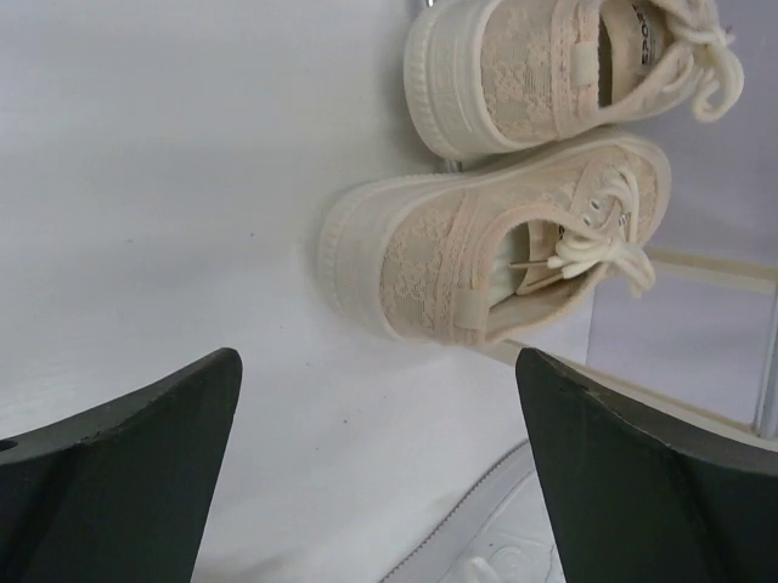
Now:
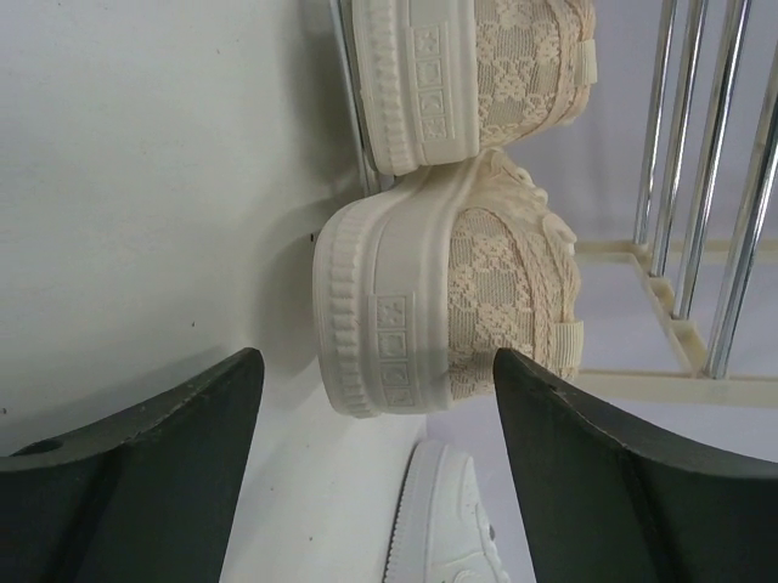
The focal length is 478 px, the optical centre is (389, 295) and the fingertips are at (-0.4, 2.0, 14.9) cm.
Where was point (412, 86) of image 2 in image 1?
[433, 89]
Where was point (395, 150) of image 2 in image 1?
[434, 139]
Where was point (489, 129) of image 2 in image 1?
[503, 124]
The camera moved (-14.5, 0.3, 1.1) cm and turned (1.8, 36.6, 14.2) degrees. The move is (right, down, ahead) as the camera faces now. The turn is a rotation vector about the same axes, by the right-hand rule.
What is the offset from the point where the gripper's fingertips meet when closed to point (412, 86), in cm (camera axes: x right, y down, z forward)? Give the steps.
Same point in image 1: (433, 89)
Lens distortion: small
Corrected for the turn = (433, 89) rotated by (-1.8, -36.6, -14.2) degrees = (37, 105)
Parallax in x = 37 - 412 = -375 px
Pixels from centre = 37 - 389 = -352 px
Depth = (focal length × move right - pixels from centre × move ahead) / parallax = (478 × (-14.5) - (-352) × 1.1) / (-375) = (-6931 - (-387.2)) / (-375) = -6543.8 / (-375) = 17.5 cm
Right of the camera = (x - centre x) × depth / focal length = (412 - 389) × 17.5 / 478 = 0.8 cm
Down from the camera = (y - centre y) × depth / focal length = (86 - 295) × 17.5 / 478 = -7.7 cm
Offset = (right, down, depth) - fingertips = (0.8, -7.7, 17.5) - (-0.4, 2.0, 14.9) = (1.2, -9.7, 2.6) cm
If I closed now, would that point be between the fingertips? no
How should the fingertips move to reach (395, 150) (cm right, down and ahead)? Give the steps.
Same point in image 1: (434, 139)
Lens distortion: small
Corrected for the turn = (434, 139) rotated by (-1.8, -36.6, -14.2) degrees = (54, 164)
Parallax in x = 54 - 395 = -341 px
Pixels from centre = 54 - 389 = -335 px
Depth = (focal length × move right - pixels from centre × move ahead) / parallax = (478 × (-14.5) - (-335) × 1.1) / (-341) = (-6931 - (-368.5)) / (-341) = -6562.5 / (-341) = 19.2 cm
Right of the camera = (x - centre x) × depth / focal length = (395 - 389) × 19.2 / 478 = 0.2 cm
Down from the camera = (y - centre y) × depth / focal length = (150 - 295) × 19.2 / 478 = -5.8 cm
Offset = (right, down, depth) - fingertips = (0.2, -5.8, 19.2) - (-0.4, 2.0, 14.9) = (0.6, -7.8, 4.3) cm
If I closed now, would that point be between the fingertips? no
